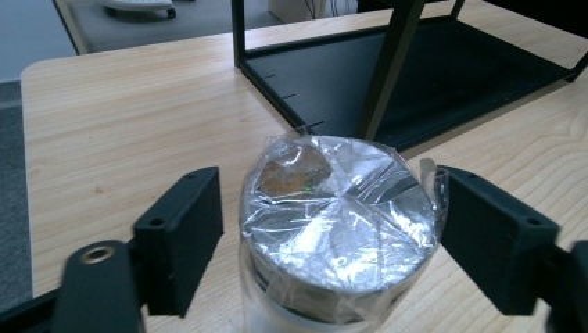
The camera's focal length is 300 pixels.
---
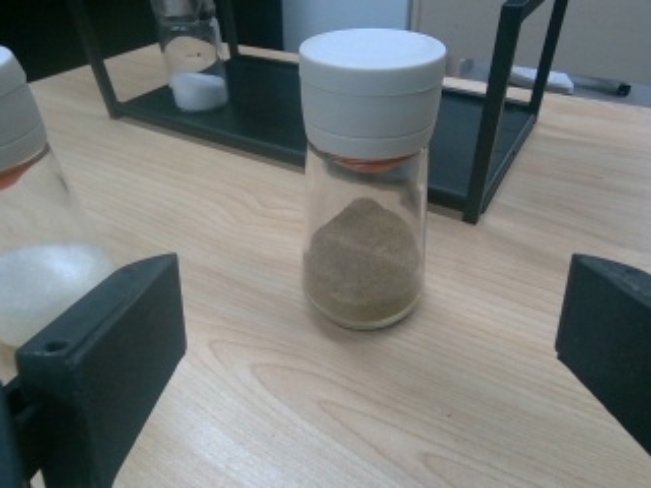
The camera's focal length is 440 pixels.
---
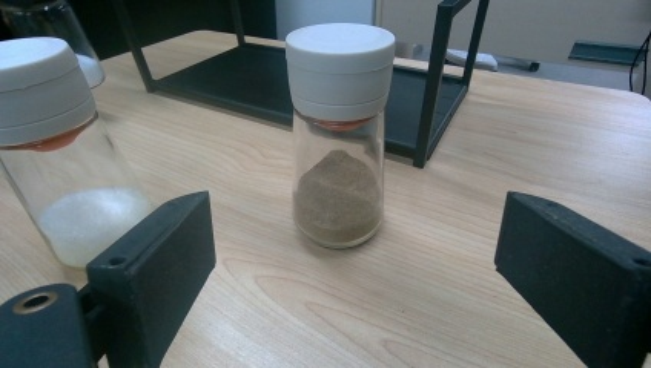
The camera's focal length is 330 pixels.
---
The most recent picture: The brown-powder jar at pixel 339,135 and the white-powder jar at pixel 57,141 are 15.4 centimeters apart.
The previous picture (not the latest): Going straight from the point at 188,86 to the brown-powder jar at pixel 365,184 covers 33.3 centimeters.
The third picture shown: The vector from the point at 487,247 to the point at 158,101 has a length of 44.4 centimeters.
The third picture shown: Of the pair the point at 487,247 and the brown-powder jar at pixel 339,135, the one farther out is the point at 487,247.
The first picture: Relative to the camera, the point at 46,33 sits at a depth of 121.5 centimeters.
